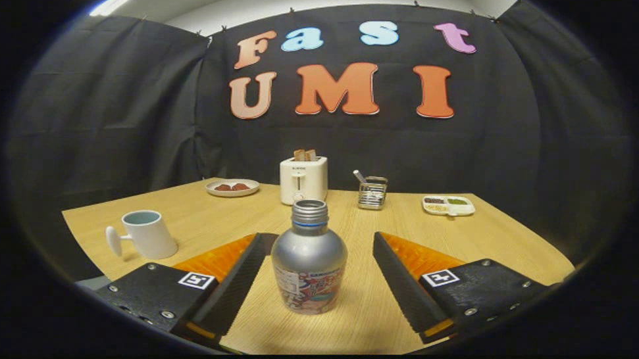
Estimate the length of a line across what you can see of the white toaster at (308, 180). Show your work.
True size ≈ 15.1 cm
Edge pixels: (280, 181), (327, 180)
Size in the image = √((327 − 280)² + (181 − 180)²) = 47 px
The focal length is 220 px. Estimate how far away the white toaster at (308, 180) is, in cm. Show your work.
Distance = focal length × true size / size in the image = 220 × 15.1 / 47 = 70.7 cm
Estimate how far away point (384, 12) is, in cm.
77.5
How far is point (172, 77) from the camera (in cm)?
95.7
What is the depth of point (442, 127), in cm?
80.1
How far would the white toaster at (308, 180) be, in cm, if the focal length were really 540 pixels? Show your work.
Distance = focal length × true size / size in the image = 540 × 15.1 / 47 = 173.5 cm
